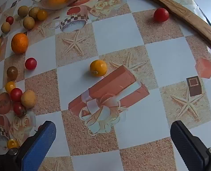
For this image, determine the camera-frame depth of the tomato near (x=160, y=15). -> 16.7cm
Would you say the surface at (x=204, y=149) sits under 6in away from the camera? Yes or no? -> yes
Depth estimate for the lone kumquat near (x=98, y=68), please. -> 16.5cm
